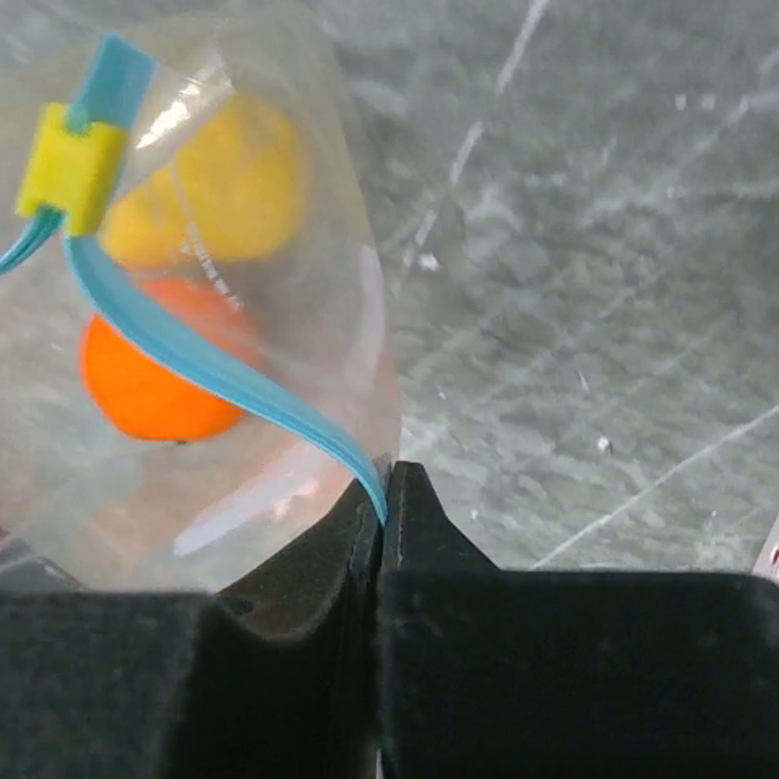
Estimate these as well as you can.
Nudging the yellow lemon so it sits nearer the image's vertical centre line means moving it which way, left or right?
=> right
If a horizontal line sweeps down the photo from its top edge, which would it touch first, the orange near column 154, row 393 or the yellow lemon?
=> the yellow lemon
